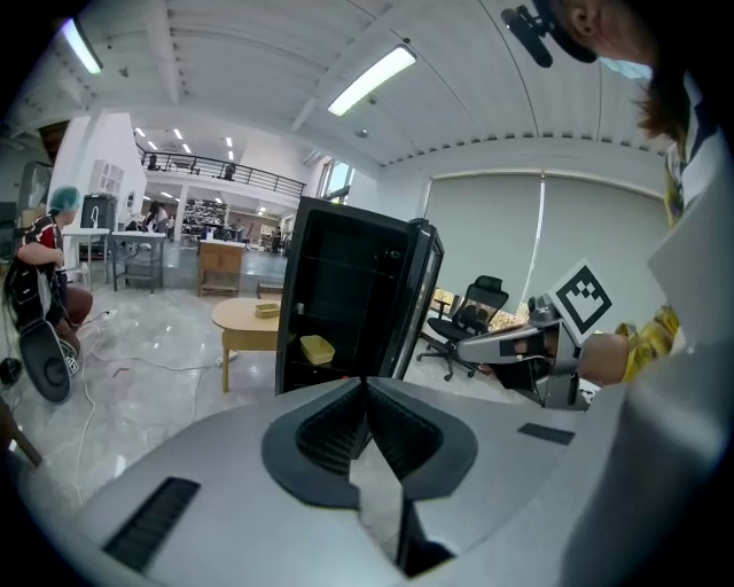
| point (x=390, y=251) depth estimate (metres) | 0.56 |
| distance camera to point (x=458, y=380) (metres) | 1.53 |
| camera depth of point (x=475, y=233) (metres) | 1.98 |
| real distance point (x=390, y=251) to point (x=455, y=364) (metres) | 1.88 |
| deeper object, point (x=362, y=169) vs point (x=365, y=134) | point (x=362, y=169) |
| distance point (x=475, y=233) to point (x=458, y=380) (metres) | 1.80 |
| camera-to-point (x=212, y=249) distance (metres) | 1.74 |
